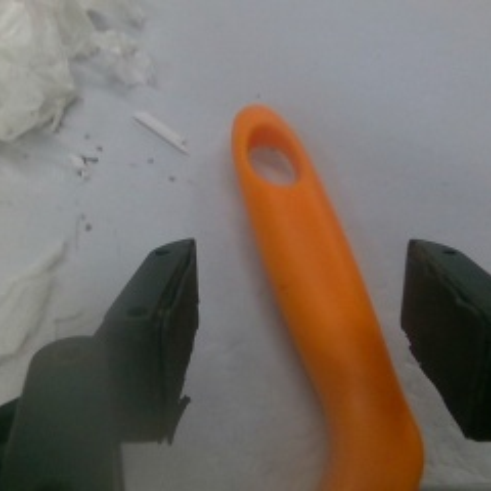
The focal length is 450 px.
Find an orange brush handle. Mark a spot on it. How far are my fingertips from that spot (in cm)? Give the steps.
Where the fingertips would meet: pixel (298, 270), depth ≈ 11.2 cm
Orange brush handle: pixel (316, 281), depth ≈ 9.6 cm
Ahead = object depth − fingertip depth = 9.6 − 11.2 = -1.6 cm
Right of the fingertips ≈ 0.2 cm
Down from the fingertips ≈ 0.1 cm
Distance = √(ahead² + right² + down²) = √((-1.6)² + 0.2² + 0.1²) = 1.6 cm
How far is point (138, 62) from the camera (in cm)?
17.1
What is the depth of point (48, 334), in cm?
11.9
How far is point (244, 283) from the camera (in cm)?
13.0
